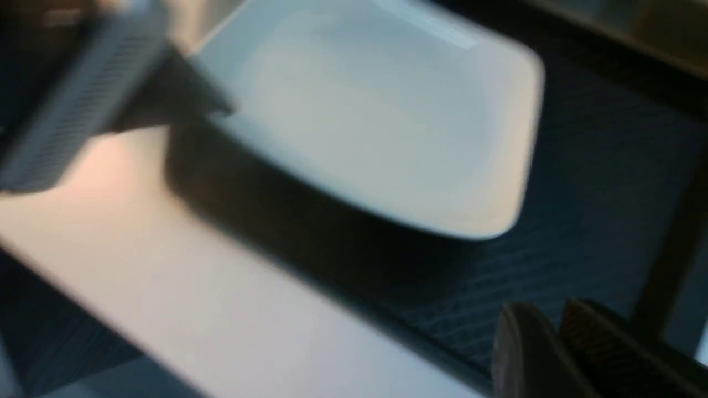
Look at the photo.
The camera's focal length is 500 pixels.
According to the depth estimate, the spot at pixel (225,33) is 46.5 cm from the camera.
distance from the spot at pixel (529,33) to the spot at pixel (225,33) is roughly 27.6 cm
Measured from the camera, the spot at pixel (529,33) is 45.0 cm away.
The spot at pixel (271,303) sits 37.8 cm from the camera.
